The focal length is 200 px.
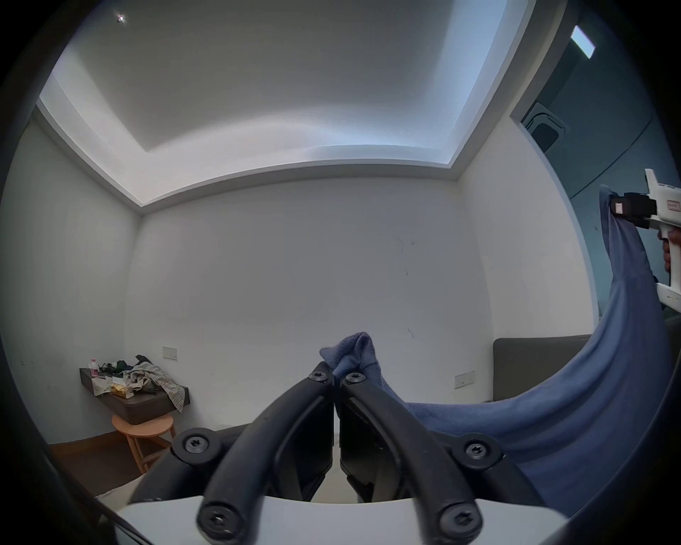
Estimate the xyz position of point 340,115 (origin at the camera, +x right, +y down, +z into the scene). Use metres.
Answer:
(0.000, -1.238, 1.264)

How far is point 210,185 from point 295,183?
0.769m

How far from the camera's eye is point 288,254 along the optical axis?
4.446 ft

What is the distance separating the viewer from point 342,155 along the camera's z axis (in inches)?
59.11

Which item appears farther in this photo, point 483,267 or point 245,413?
point 483,267

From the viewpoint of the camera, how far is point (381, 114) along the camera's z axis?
1.243 meters

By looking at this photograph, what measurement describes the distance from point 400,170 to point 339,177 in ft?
1.666

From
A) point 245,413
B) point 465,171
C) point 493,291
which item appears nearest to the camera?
point 245,413

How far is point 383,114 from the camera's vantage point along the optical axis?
1248mm

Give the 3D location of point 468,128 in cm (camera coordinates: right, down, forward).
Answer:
(91.9, -104.0, 100.7)

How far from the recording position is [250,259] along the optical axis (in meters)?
1.346

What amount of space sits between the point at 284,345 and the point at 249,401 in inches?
19.57

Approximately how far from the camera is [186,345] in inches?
46.21

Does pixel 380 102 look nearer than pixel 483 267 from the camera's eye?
Yes

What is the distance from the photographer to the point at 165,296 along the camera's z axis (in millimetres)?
1266

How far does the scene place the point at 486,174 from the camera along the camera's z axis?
1131 mm

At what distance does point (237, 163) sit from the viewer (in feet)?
4.928

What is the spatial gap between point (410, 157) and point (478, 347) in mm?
1627

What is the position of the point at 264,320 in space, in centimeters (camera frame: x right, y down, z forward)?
(-50.2, 30.5, 124.0)

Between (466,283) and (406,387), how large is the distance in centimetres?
85.2

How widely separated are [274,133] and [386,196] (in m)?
1.078

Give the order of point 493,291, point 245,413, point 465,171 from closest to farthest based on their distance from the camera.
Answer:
point 245,413, point 493,291, point 465,171
